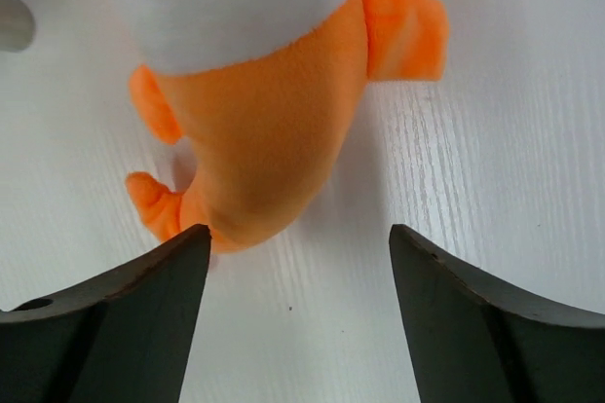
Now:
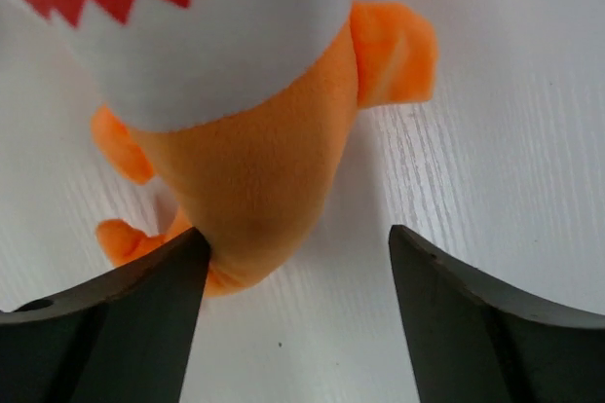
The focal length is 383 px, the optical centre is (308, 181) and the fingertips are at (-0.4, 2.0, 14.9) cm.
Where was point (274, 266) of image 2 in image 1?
[280, 226]
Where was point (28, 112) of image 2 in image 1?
[78, 78]
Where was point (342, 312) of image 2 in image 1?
[346, 280]
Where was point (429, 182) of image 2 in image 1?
[440, 163]
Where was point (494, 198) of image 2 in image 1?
[500, 182]
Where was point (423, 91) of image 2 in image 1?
[432, 70]
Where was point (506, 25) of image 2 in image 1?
[519, 20]
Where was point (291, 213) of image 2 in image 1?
[296, 171]
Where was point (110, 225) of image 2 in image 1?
[138, 176]
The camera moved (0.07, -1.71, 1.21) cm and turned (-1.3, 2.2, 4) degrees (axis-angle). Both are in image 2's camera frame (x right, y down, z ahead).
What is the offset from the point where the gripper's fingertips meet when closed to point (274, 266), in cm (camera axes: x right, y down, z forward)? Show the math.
Match in image 1: (280, 226)
Lens distortion: small
Without the rotation = (280, 226) rotated by (1.3, -2.2, -4) degrees = (268, 220)
Shift in y = 220 - 266 = -46 px
Pixels from centre = 220 - 181 = 39 px
Depth = (focal length * move down - pixels from centre * move ahead) / shift = (383 * (-1.71) - 39 * 1.21) / (-46) = (-654.93 - 47.19) / (-46) = -702.12 / (-46) = 15.3 cm
Right of the camera = (x - centre x) * depth / focal length = (274 - 308) * 15.3 / 383 = -1.4 cm
Down from the camera = (y - centre y) * depth / focal length = (266 - 181) * 15.3 / 383 = 3.4 cm
From the fingertips = (right, down, depth) - fingertips = (-1.4, 3.4, 15.3) - (-0.4, 2.0, 14.9) = (-1.0, 1.4, 0.4) cm
Between the fingers? maybe
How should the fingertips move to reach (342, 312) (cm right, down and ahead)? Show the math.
Match in image 1: (346, 280)
Lens distortion: small
Without the rotation = (346, 280) rotated by (1.3, -2.2, -4) degrees = (337, 268)
Shift in y = 268 - 312 = -44 px
Pixels from centre = 268 - 181 = 87 px
Depth = (focal length * move down - pixels from centre * move ahead) / shift = (383 * (-1.71) - 87 * 1.21) / (-44) = (-654.93 - 105.27) / (-44) = -760.2 / (-44) = 17.3 cm
Right of the camera = (x - centre x) * depth / focal length = (342 - 308) * 17.3 / 383 = 1.5 cm
Down from the camera = (y - centre y) * depth / focal length = (312 - 181) * 17.3 / 383 = 5.9 cm
From the fingertips = (right, down, depth) - fingertips = (1.5, 5.9, 17.3) - (-0.4, 2.0, 14.9) = (1.9, 3.9, 2.4) cm
Between the fingers? no
